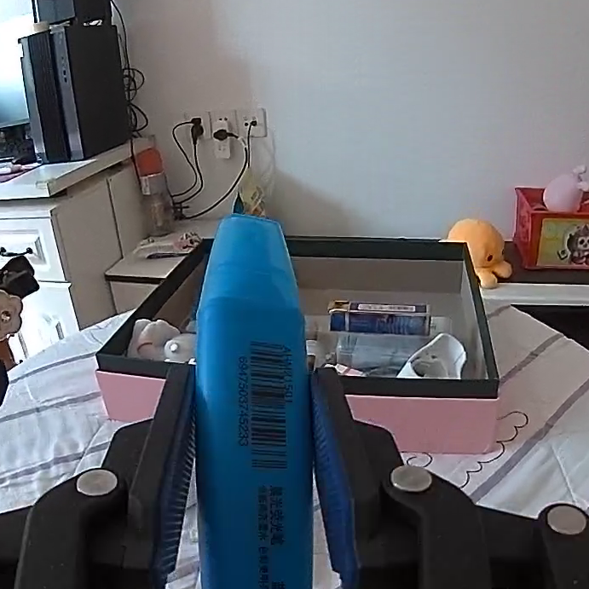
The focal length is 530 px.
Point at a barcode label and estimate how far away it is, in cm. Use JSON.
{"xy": [269, 362], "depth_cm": 10.4}
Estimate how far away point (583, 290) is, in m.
1.107
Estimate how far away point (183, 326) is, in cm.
49.6
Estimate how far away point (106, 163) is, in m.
1.411
